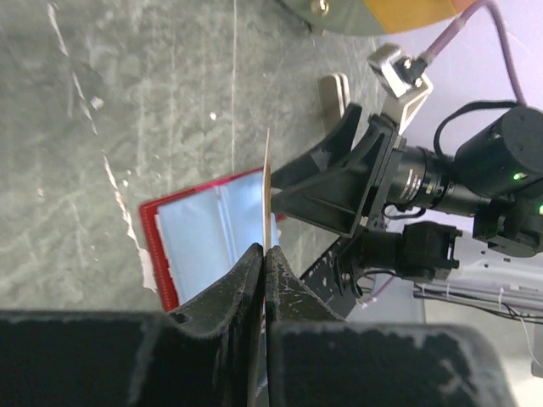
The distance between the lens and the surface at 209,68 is 14 inches.
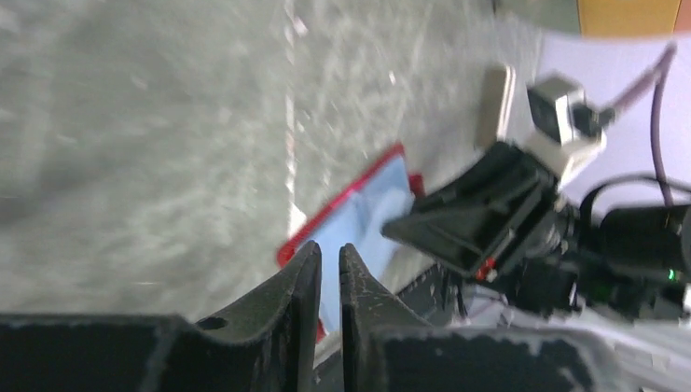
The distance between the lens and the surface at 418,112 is 15 inches.
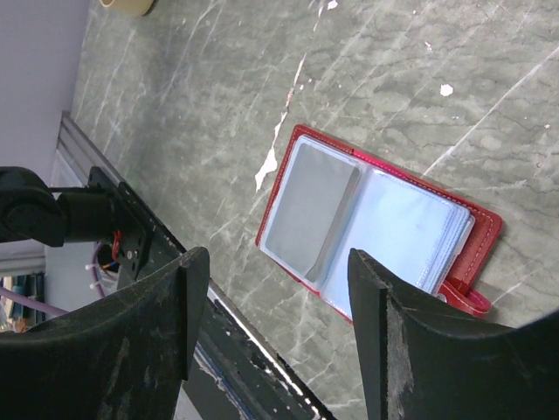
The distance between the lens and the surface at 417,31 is 9 inches.
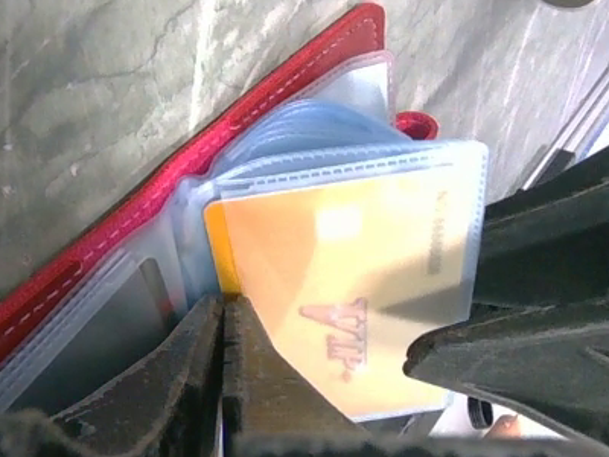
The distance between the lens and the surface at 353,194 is 5 inches.
